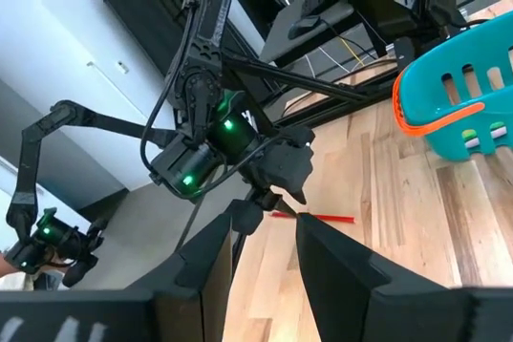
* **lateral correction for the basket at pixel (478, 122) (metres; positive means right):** 0.259
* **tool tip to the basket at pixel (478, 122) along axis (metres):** 0.250
